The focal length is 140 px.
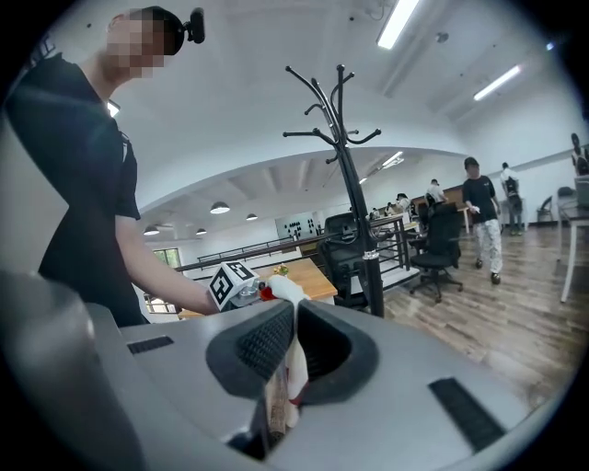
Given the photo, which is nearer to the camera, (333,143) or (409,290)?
(333,143)

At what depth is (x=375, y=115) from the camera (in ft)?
5.98

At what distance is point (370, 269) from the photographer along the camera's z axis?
41.3cm

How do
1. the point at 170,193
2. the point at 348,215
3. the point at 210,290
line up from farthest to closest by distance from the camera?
the point at 170,193, the point at 348,215, the point at 210,290

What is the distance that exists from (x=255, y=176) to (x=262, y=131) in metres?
3.37

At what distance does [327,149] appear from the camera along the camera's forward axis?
177.2 centimetres

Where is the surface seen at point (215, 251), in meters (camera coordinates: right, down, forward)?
(-4.189, 0.921, 6.586)

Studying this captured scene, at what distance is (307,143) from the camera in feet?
5.76

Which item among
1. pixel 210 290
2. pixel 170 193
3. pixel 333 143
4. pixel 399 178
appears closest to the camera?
pixel 210 290

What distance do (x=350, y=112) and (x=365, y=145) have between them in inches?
27.49

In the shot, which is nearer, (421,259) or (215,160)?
(421,259)

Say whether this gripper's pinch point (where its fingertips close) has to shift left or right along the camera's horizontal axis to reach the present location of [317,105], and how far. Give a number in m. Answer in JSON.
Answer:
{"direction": "right", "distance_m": 0.095}

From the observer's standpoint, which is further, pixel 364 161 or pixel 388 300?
pixel 364 161

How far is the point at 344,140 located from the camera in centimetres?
39.9

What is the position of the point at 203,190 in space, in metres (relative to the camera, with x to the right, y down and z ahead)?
(-3.443, -1.596, 4.483)

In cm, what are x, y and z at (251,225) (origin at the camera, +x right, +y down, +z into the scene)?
(-225.6, -40.3, 677.4)

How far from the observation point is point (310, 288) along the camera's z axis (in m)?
0.82

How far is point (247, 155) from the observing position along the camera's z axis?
1.68 metres

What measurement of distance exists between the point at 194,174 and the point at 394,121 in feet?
11.43

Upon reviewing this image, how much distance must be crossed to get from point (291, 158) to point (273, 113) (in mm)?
811

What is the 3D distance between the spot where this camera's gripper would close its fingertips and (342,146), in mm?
482

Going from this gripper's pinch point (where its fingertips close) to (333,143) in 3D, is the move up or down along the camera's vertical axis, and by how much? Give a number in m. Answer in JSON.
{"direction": "up", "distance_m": 0.349}

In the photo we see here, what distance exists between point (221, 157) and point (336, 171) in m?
5.10

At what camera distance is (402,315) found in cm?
113.7

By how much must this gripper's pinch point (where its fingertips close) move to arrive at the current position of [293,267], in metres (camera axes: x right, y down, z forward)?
(-0.030, 0.291, 1.300)

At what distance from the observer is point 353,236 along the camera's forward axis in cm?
101.2

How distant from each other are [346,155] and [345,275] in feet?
3.33
